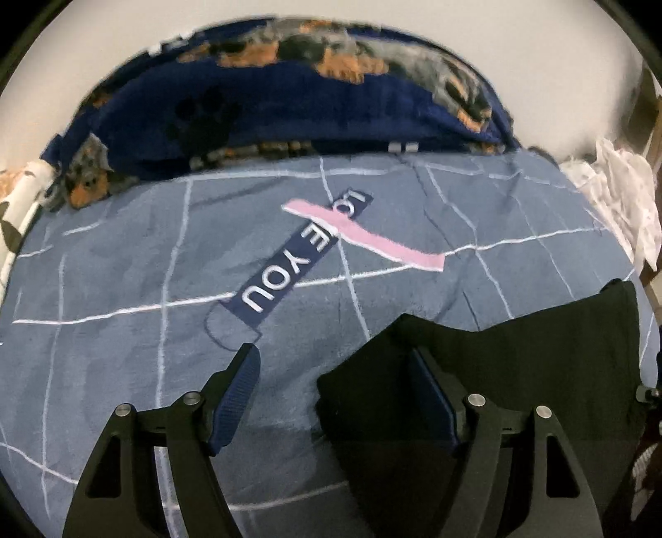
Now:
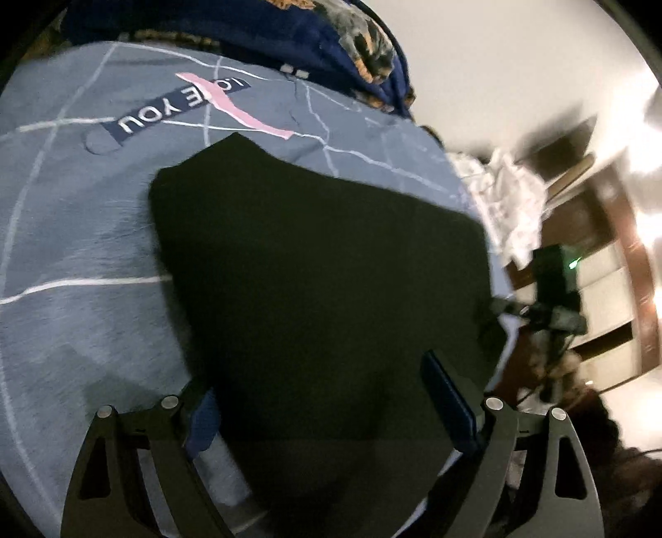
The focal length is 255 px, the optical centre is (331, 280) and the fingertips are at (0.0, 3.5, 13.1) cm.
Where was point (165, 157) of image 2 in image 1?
[320, 343]
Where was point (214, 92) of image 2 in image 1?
[339, 223]
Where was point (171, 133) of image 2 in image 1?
[312, 301]
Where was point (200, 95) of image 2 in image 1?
[324, 233]
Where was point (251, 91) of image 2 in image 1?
[376, 204]
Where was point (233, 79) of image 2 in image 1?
[351, 194]
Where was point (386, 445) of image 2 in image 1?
out of view
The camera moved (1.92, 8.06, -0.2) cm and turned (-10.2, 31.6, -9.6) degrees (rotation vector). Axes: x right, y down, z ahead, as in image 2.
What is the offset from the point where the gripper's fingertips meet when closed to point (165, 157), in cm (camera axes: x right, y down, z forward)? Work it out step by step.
In image 1: (320, 343)
Lens distortion: too large to triangulate
Depth by eye: about 12.3 cm
Right of the camera: about -10.5 cm
Down from the camera: about -7.8 cm
From the fingertips = (right, down, depth) - fingertips = (-10.5, -7.8, 12.3) - (0.0, 3.5, 13.1) = (-10.5, -11.3, -0.8) cm
Would the fingertips close on that exact spot? no
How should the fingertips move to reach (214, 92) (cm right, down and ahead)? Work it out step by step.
In image 1: (339, 223)
Lens distortion: too large to triangulate
Depth by eye: about 16.4 cm
Right of the camera: about -10.4 cm
Down from the camera: about -16.7 cm
From the fingertips = (right, down, depth) - fingertips = (-10.4, -16.7, 16.4) - (0.0, 3.5, 13.1) = (-10.4, -20.2, 3.3) cm
Would the fingertips close on that exact spot? no
